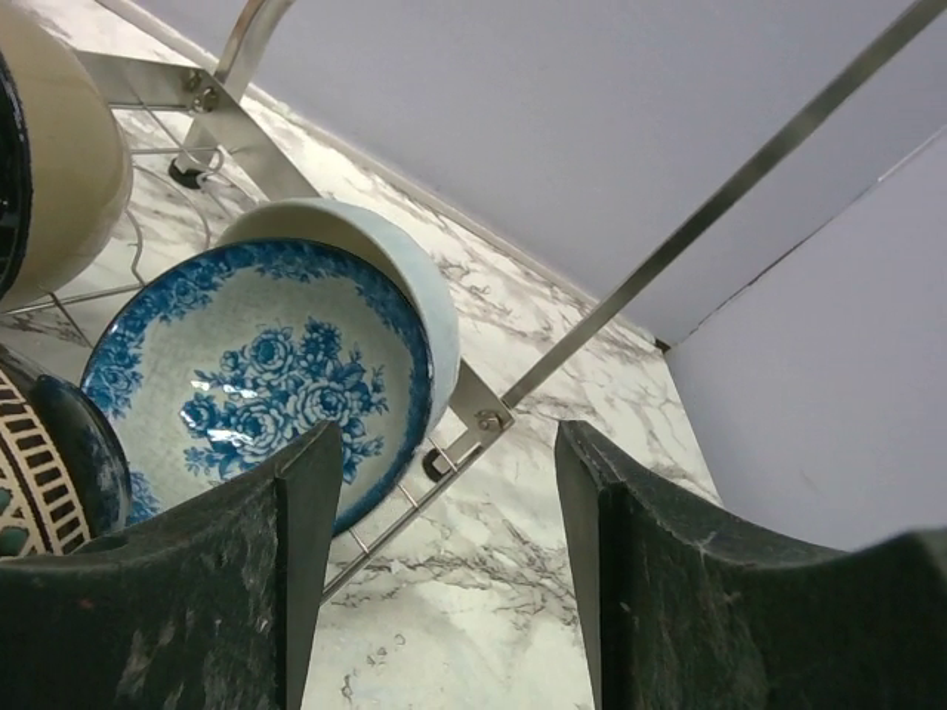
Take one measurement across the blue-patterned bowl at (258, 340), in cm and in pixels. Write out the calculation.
Actual span ~ 11.9 cm
Edge pixels: (83, 374), (429, 392)
Span in the image = sqrt((429 - 83)**2 + (392 - 374)**2) = 346 px
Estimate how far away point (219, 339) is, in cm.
23.1
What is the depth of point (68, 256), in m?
0.20
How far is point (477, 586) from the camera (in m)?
0.33
